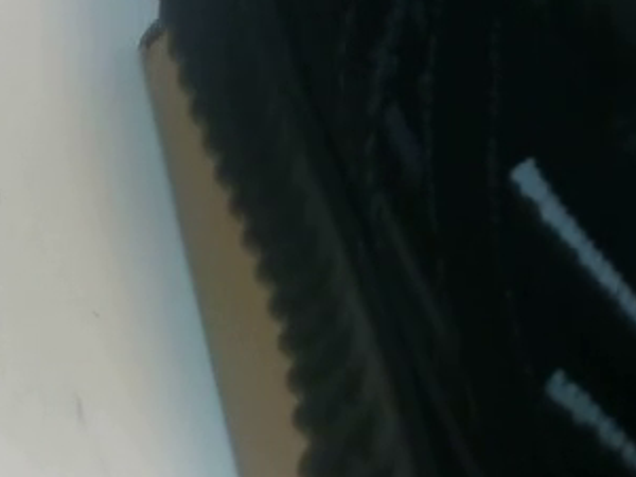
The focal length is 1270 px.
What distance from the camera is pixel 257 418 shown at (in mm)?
428

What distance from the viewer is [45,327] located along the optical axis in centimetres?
40.9

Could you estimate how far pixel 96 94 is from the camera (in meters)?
0.46

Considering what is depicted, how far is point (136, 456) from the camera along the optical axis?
0.42m

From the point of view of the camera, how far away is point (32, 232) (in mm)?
418

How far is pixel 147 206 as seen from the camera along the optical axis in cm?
45.4
